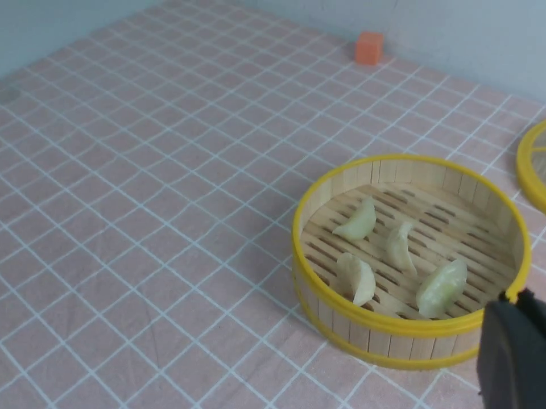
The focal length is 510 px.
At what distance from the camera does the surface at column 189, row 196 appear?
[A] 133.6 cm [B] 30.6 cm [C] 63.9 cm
[C]
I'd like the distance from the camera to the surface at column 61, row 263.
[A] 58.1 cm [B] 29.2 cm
[A]
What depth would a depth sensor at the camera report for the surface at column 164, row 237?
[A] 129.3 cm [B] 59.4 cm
[B]
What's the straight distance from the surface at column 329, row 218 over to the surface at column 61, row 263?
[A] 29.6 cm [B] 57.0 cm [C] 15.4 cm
[A]
